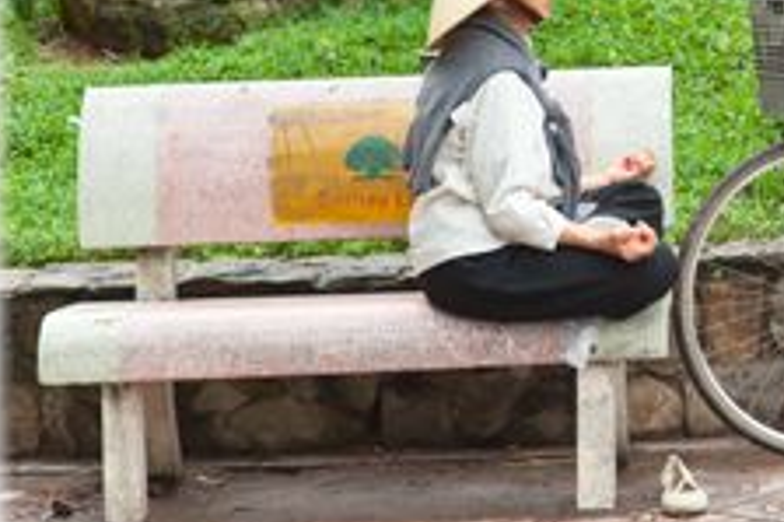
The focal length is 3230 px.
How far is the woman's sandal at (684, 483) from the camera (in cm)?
791.0
